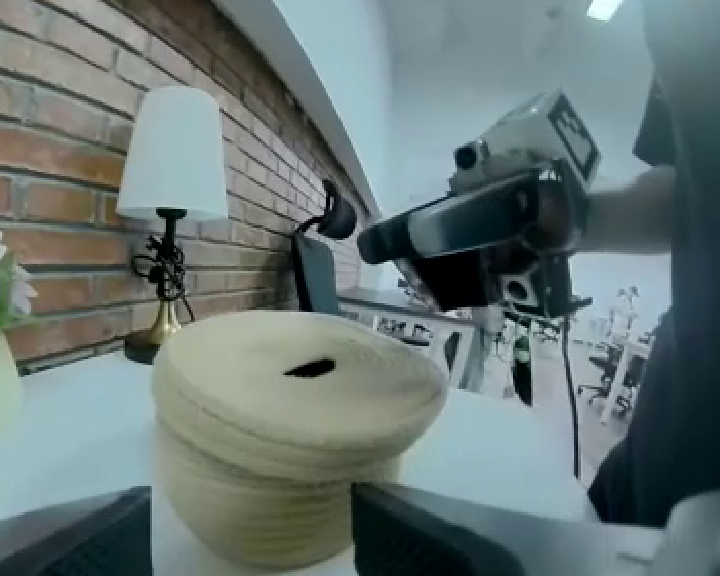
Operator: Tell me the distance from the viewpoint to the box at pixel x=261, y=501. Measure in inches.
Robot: Estimated at 4.6 inches.
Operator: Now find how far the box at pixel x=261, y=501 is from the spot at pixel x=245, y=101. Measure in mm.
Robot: approx 849 millimetres
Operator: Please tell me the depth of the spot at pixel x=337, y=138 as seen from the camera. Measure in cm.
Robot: The spot at pixel x=337, y=138 sits about 126.1 centimetres away.
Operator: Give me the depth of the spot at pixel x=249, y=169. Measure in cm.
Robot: 76.4 centimetres from the camera.
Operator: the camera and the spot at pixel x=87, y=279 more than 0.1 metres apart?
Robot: Yep.
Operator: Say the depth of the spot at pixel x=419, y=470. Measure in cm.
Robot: I'd say 25.7 centimetres.
